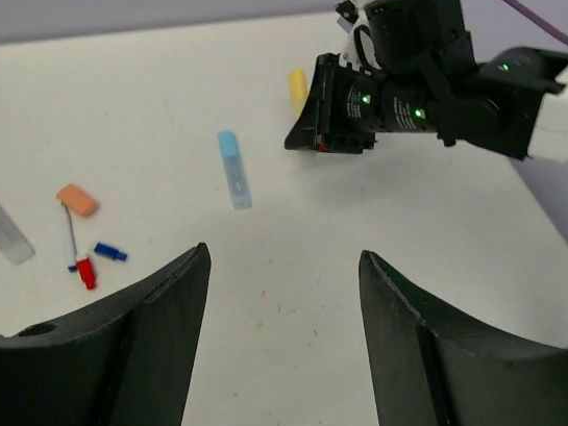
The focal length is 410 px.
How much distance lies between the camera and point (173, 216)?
0.52 metres

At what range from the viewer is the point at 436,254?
0.58m

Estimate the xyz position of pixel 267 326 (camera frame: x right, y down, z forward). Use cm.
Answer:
(-1.9, 13.4, 48.3)

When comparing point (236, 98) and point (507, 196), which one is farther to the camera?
point (507, 196)

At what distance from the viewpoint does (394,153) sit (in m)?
0.64

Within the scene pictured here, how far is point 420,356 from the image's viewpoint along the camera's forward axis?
7.5 centimetres

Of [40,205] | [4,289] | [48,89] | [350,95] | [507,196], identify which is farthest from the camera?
[507,196]

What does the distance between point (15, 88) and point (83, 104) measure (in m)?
0.09

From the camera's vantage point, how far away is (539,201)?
2.327ft

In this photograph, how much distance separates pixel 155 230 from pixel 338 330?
0.834ft

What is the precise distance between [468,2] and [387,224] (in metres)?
0.47

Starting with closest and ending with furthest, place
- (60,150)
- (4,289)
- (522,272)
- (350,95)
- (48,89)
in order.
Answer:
(350,95), (4,289), (60,150), (48,89), (522,272)

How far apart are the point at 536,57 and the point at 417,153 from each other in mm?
365

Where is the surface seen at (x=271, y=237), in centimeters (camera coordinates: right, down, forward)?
(-1.6, 3.2, 53.2)

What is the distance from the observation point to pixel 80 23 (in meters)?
0.59

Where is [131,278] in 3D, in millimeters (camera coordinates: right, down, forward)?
(-173, 75, 471)

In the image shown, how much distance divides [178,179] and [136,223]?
0.08 m

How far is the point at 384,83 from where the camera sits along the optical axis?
36.5 cm

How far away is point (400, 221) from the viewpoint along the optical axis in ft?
1.94

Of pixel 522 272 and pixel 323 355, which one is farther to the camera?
pixel 522 272

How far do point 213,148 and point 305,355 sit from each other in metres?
0.30

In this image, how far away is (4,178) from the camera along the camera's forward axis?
0.49 metres

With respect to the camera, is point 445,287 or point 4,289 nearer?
point 4,289
